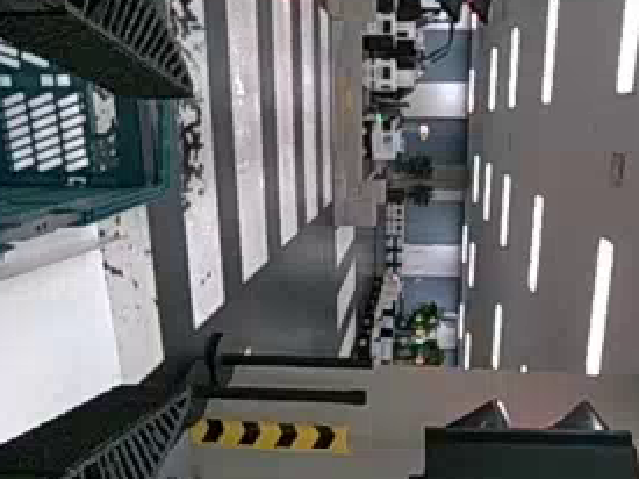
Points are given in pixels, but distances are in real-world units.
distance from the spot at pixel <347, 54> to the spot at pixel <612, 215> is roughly 4.37 meters
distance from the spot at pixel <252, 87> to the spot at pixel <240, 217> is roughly 0.90 meters
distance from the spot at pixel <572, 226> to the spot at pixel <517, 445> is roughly 3.70 meters
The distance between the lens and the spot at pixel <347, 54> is 6.90 meters.
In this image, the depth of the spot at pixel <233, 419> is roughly 2.66 meters.
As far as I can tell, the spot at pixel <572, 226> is 4.75 meters from the camera.
